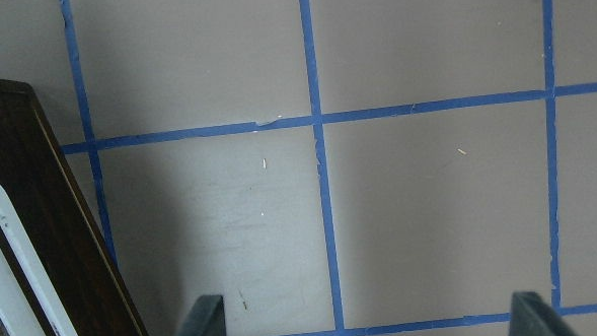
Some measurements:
Should the end effector go left or right so it's aligned with the white handle?
A. right
B. left
B
distance camera the white handle
A. 34.3 centimeters
B. 22.0 centimeters
A
